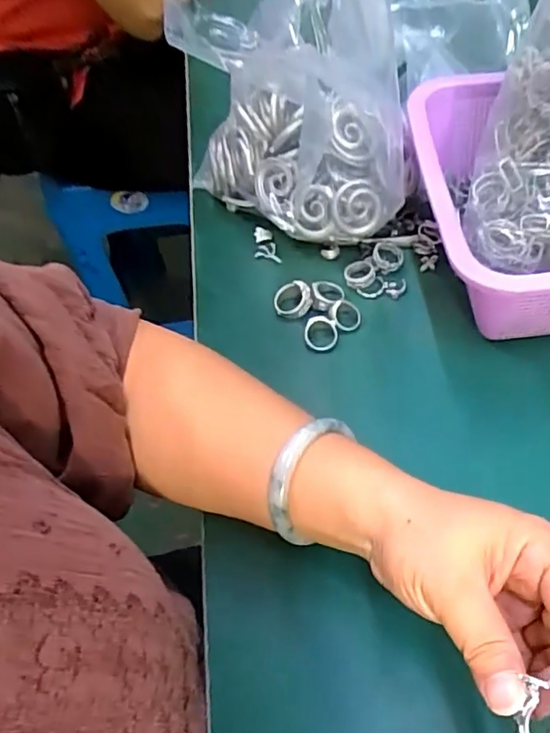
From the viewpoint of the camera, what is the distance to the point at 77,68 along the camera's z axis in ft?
2.774

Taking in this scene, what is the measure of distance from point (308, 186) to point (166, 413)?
22.0 centimetres

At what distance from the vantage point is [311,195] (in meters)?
0.447

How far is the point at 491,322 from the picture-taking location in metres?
0.351

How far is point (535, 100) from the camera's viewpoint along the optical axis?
0.358 meters

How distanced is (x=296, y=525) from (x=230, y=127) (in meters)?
0.330

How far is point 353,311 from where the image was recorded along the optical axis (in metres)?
0.418

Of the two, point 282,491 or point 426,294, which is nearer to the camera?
point 282,491

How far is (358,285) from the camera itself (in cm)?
43.4

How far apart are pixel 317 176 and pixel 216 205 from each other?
0.339 feet

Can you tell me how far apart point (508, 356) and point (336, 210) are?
16.7 cm

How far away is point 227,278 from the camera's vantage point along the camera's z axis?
45.9 centimetres

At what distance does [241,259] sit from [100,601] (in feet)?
1.036

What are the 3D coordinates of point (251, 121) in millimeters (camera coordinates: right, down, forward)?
(-6, -172, 473)

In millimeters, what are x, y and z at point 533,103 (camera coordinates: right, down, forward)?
(165, -157, 357)

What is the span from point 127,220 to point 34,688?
3.171 ft

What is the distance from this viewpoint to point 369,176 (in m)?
0.435

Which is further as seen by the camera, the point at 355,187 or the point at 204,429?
the point at 355,187

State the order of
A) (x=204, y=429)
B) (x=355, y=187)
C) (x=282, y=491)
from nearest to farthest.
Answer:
(x=282, y=491) → (x=204, y=429) → (x=355, y=187)

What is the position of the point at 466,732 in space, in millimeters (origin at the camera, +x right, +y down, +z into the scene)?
(94, 182, 229)

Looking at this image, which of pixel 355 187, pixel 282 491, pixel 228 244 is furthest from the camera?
pixel 228 244

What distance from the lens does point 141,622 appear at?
0.719ft

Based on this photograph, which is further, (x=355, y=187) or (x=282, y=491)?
(x=355, y=187)
